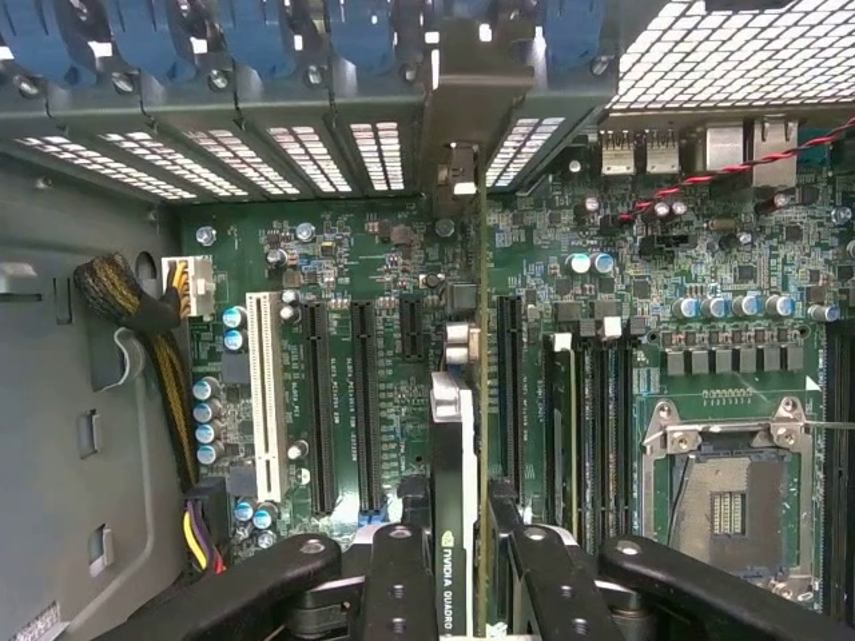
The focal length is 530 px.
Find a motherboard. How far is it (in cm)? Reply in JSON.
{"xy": [657, 359], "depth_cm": 22.6}
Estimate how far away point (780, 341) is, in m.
0.23
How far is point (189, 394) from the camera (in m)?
0.22
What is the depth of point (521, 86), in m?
0.11
